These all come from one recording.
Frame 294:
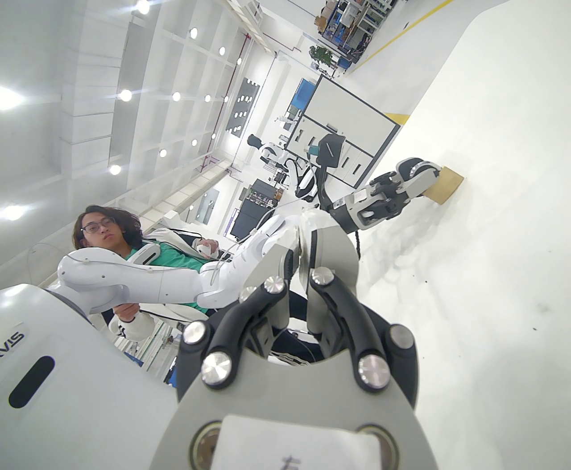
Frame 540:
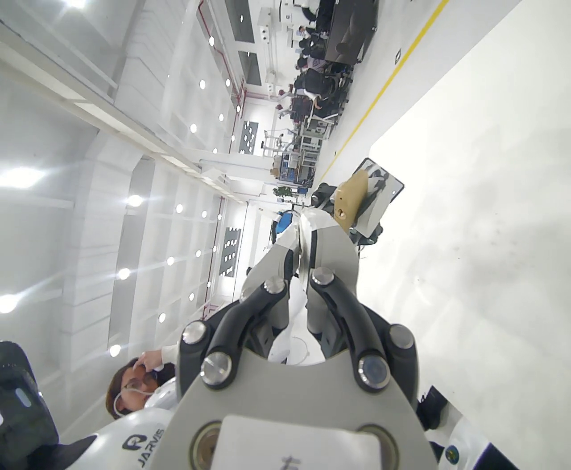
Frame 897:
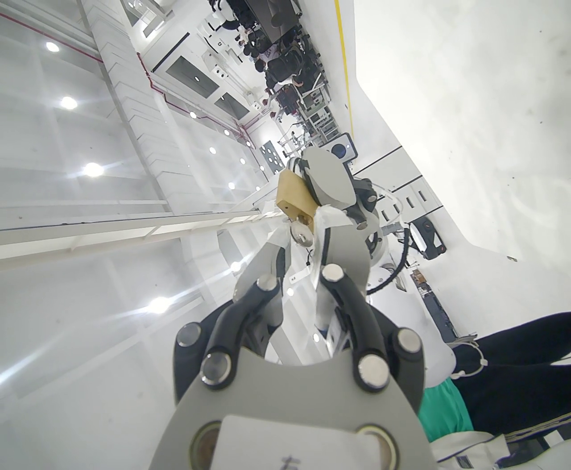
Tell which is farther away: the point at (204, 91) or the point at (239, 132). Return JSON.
{"result": "point at (239, 132)"}
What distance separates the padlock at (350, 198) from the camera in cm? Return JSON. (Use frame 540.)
{"result_cm": 17}
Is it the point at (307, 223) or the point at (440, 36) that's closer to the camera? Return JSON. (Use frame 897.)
{"result": "point at (307, 223)"}
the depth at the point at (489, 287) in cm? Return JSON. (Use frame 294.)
{"result_cm": 19}
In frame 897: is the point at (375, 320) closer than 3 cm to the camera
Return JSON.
{"result": false}
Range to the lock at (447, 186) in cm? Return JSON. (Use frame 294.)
{"result_cm": 28}
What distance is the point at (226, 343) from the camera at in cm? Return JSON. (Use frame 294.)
{"result_cm": 6}
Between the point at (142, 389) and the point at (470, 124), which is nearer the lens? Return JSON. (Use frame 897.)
{"result": "point at (470, 124)"}
